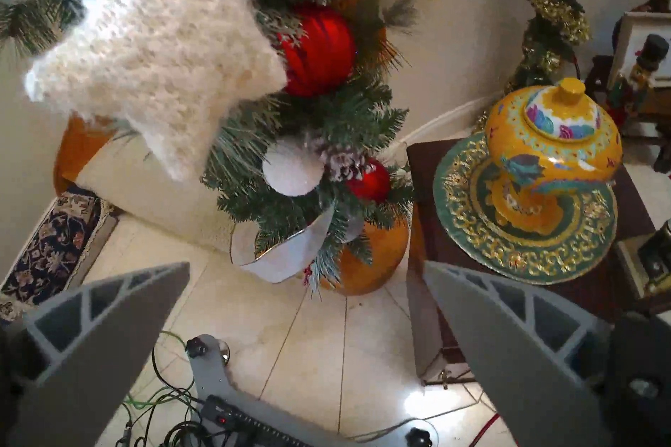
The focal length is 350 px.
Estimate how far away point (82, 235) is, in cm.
138.2
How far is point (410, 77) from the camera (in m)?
1.119
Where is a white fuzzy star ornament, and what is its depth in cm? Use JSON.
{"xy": [168, 47], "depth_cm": 13.1}
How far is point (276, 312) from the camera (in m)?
1.152
